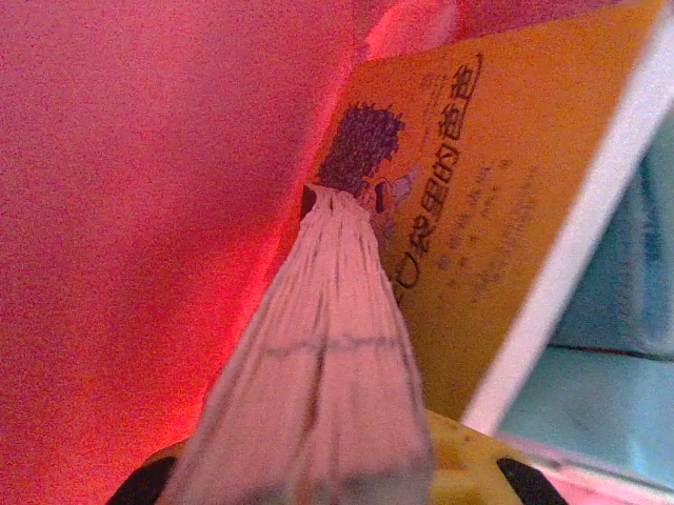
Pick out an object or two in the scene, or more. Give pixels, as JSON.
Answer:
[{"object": "yellow book", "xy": [495, 180]}]

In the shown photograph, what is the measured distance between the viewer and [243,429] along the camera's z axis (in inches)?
2.18

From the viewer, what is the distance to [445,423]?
0.243 ft

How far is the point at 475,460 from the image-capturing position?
0.204ft

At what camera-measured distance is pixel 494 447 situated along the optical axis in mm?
66

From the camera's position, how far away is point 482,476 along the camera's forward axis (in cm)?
5.8
